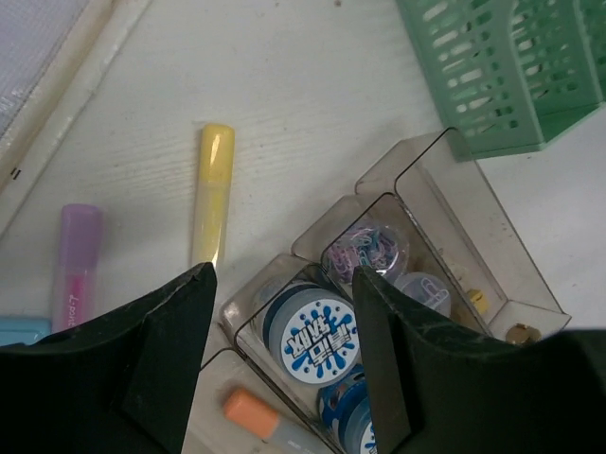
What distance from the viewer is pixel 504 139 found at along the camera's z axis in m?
0.307

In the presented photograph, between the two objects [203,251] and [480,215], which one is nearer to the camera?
[203,251]

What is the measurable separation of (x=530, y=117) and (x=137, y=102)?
28.6 centimetres

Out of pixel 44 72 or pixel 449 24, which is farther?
pixel 449 24

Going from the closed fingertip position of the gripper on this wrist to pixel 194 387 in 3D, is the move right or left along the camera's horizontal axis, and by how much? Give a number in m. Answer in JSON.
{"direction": "left", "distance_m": 0.028}

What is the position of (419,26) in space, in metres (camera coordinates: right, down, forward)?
(0.106, -0.175, 0.316)

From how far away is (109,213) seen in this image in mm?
251

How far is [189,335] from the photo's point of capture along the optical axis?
4.53 inches

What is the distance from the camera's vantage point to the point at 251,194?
0.285 meters

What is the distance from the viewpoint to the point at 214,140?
255 mm

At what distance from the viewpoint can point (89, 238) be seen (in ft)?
0.782

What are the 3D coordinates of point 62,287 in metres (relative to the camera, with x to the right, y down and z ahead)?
(-0.150, 0.036, 0.236)

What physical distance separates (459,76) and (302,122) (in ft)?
0.471

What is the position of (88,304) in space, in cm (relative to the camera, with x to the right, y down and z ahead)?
(-13.9, 4.9, 24.7)

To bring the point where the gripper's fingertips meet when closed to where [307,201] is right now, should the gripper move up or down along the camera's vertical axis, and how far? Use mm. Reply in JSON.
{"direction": "up", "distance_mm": 40}

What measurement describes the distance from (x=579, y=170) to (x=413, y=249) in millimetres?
283

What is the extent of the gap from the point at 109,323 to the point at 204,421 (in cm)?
24.3

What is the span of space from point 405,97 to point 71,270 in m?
0.293

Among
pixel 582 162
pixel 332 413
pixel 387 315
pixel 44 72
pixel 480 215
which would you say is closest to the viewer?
pixel 387 315

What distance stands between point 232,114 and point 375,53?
0.135 metres

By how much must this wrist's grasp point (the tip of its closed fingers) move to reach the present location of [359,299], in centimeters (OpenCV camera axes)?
(2.8, 0.7, -1.9)

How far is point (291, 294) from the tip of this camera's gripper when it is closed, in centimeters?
10.2

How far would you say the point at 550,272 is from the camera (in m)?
0.418

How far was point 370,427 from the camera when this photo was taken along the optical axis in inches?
10.50

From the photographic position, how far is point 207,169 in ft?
0.850

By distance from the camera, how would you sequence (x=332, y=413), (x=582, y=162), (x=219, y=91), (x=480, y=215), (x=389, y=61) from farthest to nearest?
(x=582, y=162) → (x=480, y=215) → (x=389, y=61) → (x=332, y=413) → (x=219, y=91)
